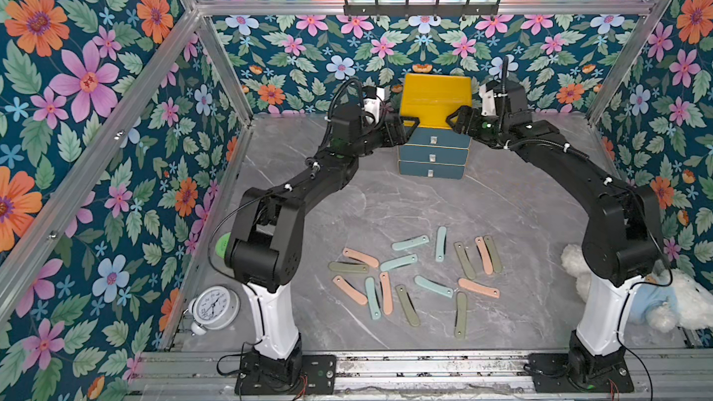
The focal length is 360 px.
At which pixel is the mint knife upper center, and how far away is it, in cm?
(424, 239), 93.8 cm
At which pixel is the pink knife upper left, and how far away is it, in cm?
(355, 254), 91.3 cm
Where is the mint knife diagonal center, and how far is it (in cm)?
(419, 279), 87.8 cm
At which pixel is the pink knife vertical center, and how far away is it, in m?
(384, 276), 0.880 m
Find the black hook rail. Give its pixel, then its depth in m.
(378, 11), 0.936 m
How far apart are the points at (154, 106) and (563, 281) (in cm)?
104.5
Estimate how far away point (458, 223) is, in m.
0.979
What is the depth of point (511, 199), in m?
1.028
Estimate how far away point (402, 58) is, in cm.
109.4
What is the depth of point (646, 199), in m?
0.517
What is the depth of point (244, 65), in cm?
111.2
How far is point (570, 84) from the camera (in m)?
1.166
